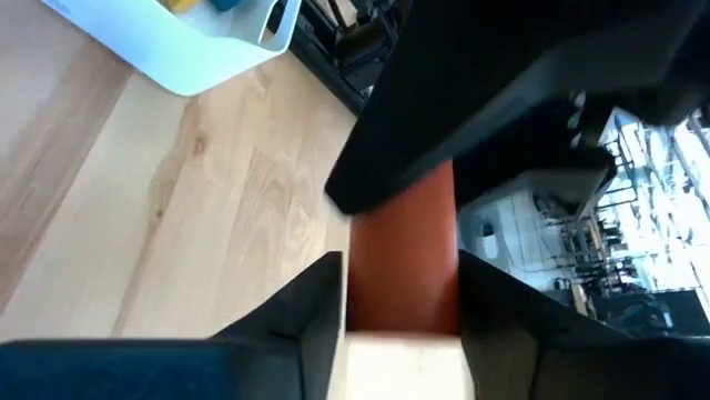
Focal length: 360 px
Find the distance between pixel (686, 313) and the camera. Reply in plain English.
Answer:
Seen from the camera, pixel (686, 313) lies at a depth of 283.5cm.
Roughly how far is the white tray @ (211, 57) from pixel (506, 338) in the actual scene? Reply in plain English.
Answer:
The real-world distance between the white tray @ (211, 57) and pixel (506, 338) is approximately 20.6cm.
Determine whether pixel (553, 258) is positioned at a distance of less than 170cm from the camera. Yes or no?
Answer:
No
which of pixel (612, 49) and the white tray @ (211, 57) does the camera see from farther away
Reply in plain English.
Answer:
Comparing how far pixel (612, 49) and the white tray @ (211, 57) are from the camera, the farther is the white tray @ (211, 57).
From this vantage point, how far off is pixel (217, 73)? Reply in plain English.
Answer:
Along the camera's viewing axis, pixel (217, 73) is 21.5cm out.
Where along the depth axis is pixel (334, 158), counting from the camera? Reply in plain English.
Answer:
Measured from the camera, pixel (334, 158) is 36.7cm away.
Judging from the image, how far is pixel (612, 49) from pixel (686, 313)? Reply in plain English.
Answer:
The distance of pixel (612, 49) from pixel (686, 313) is about 388.2cm.
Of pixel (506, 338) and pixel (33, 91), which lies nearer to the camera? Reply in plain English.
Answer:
Looking at pixel (506, 338) and pixel (33, 91), the camera sits closer to pixel (506, 338).
